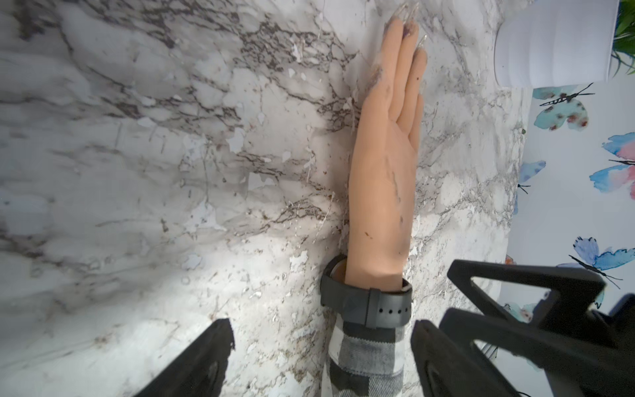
**Question:** Along the approach vector, what's the offset from the TCP to the watch?
**Answer:** 1.4 in.

**Question:** Along the approach vector, what's the offset from the TCP to the checkered sleeve?
**Answer:** 0.9 in.

**Question:** How far is the checkered sleeve displaced sideways from the gripper fingers?
**Answer:** Right: 1.1 in.

**Question:** How much lateral travel brings the tool tip in line with the watch?
**Answer:** Right: 1.3 in.

